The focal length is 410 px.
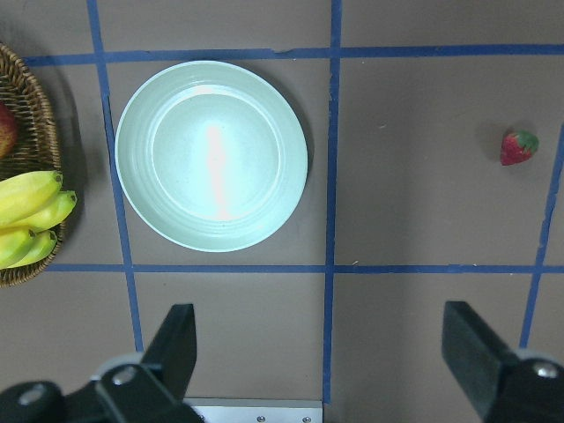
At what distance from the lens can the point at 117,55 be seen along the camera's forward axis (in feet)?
1.37

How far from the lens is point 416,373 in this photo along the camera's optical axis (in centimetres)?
52.3

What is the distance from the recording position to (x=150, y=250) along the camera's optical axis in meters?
0.48

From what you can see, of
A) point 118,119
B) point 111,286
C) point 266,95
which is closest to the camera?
point 266,95

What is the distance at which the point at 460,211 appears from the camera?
45.5 cm

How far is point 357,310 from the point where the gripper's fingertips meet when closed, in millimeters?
356

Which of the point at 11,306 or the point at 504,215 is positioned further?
the point at 11,306

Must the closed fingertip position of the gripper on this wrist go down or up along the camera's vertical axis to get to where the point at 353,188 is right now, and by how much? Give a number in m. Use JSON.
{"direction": "up", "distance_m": 0.063}

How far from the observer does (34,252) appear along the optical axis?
414 mm

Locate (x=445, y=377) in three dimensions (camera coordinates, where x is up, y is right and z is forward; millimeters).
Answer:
(-213, 199, 524)

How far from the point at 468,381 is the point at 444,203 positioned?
0.35 meters

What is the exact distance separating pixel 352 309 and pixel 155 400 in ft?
1.42

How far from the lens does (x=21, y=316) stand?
519mm

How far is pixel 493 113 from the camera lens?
0.42m

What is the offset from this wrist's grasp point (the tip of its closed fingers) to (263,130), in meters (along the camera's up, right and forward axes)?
(0.121, -0.038, 0.269)

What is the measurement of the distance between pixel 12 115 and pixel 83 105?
0.227 ft

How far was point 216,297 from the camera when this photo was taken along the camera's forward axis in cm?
50.0

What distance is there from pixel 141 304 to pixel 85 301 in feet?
0.23

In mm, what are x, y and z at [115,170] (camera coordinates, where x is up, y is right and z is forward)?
(44, -192, 454)

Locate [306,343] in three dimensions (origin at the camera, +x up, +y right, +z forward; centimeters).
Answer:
(-16.6, 2.1, 51.5)

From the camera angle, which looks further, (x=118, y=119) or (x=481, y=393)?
(x=118, y=119)

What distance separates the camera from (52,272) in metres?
0.50

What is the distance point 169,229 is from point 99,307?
155mm

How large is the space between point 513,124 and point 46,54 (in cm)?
48.6

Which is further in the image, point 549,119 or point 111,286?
point 111,286

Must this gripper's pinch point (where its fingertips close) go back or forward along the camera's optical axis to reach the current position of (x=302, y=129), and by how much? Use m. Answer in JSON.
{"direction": "forward", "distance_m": 0.275}

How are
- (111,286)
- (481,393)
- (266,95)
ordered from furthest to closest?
1. (111,286)
2. (266,95)
3. (481,393)
